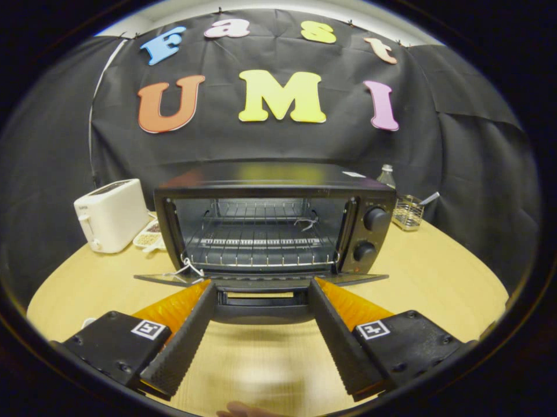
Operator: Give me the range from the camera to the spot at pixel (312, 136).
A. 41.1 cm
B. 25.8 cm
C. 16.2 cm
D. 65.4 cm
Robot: D.
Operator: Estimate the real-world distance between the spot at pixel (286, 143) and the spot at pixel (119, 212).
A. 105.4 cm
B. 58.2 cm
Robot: B.
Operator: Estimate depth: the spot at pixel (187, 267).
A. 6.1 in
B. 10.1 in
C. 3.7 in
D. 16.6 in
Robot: B.
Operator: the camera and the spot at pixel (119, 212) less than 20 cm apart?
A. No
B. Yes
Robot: A.
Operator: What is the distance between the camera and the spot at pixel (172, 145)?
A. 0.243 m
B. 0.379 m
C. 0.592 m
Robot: C.
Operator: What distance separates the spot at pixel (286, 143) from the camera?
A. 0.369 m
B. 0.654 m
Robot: B.
